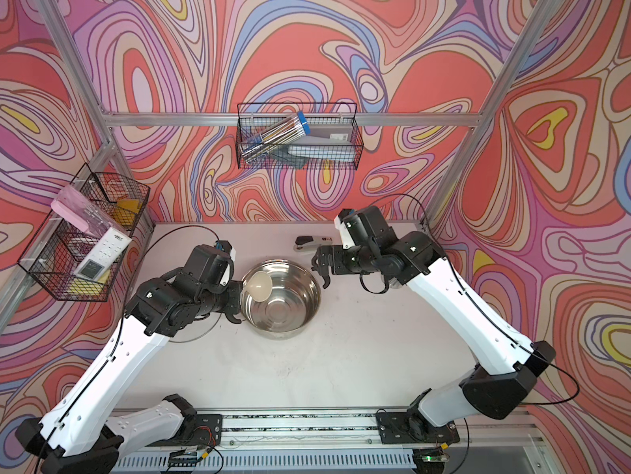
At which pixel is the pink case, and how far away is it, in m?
(90, 215), 0.734 m
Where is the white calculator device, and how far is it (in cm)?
(94, 265), 70.2 cm
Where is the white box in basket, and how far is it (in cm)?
(330, 142), 90.0 cm
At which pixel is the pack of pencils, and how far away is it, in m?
(296, 126), 0.791 m
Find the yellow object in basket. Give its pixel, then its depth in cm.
(125, 211), 79.0 cm
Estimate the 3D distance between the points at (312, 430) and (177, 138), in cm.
97.8
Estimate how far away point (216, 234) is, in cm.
58.3
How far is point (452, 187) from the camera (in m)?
1.09
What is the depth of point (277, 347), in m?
0.89
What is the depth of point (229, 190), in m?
1.14
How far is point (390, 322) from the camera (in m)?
0.94
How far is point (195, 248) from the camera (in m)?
0.48
